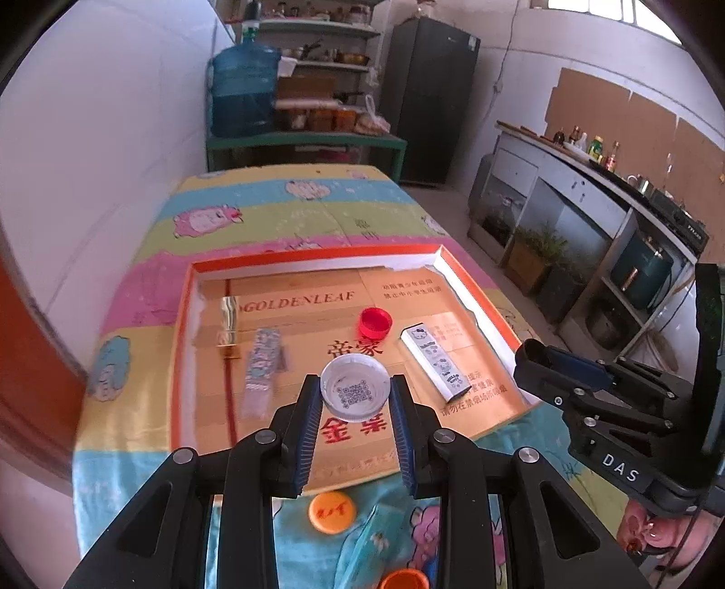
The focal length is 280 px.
camera-to-surface at (408, 232) distance ... 0.43 meters.
closest to lens, the white box near (436, 362) or the orange cap near (331, 512) ... The orange cap.
closer one (the red cap near (375, 323), the white cap near (355, 390)) ... The white cap.
estimated depth of the surface at (519, 149) ... 1.08 meters.
